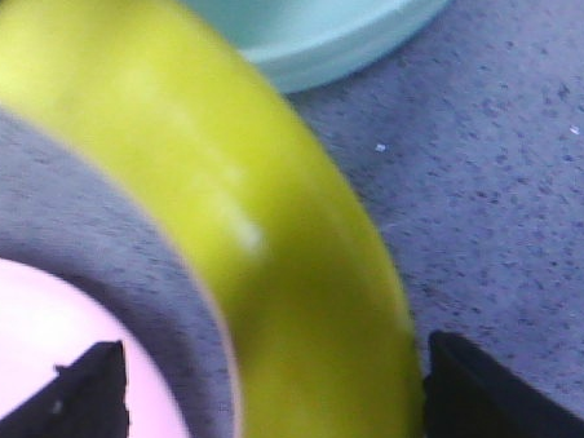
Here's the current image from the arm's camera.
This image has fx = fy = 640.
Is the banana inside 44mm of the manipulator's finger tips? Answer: no
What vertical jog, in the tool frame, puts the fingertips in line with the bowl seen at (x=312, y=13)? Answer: 64mm up
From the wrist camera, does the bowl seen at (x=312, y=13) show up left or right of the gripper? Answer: right
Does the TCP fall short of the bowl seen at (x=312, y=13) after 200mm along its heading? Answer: no
